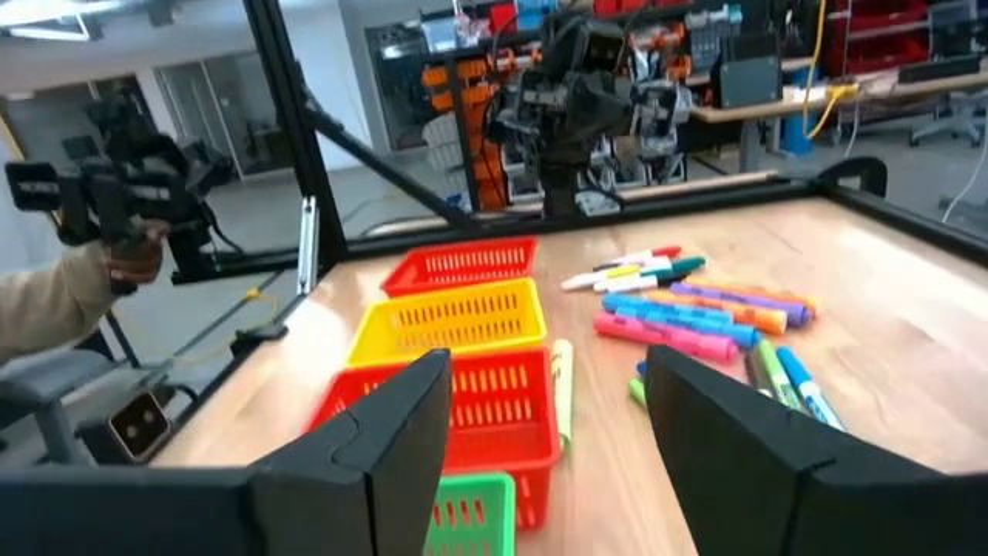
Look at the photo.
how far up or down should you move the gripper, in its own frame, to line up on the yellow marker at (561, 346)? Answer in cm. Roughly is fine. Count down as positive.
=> 14
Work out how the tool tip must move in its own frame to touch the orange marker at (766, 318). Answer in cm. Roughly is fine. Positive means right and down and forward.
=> [21, 12, 28]
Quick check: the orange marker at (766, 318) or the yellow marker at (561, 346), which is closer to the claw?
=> yellow marker
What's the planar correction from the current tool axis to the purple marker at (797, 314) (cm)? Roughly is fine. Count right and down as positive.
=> [23, 11]
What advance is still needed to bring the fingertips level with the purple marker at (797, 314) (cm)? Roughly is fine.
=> 28
